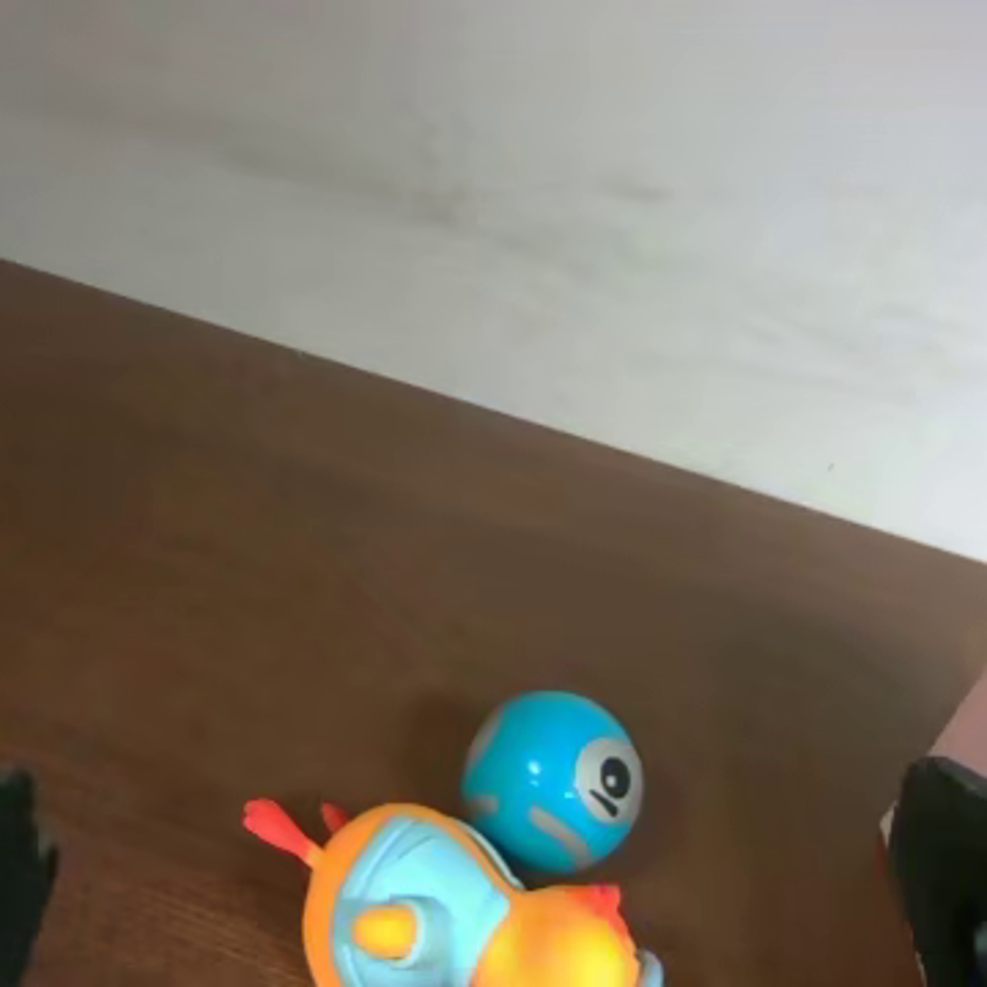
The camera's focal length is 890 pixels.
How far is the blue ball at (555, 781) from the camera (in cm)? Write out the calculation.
Real span ≈ 5.4 cm
Endpoints: (487, 721), (620, 839)
Span in the image = √((620 − 487)² + (839 − 721)²) = 178 px
Distance = focal length × real span / span in the image = 890 × 5.4 / 178 = 27.0 cm
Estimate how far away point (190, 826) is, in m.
0.284
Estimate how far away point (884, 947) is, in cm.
30.6
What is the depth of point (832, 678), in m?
0.441
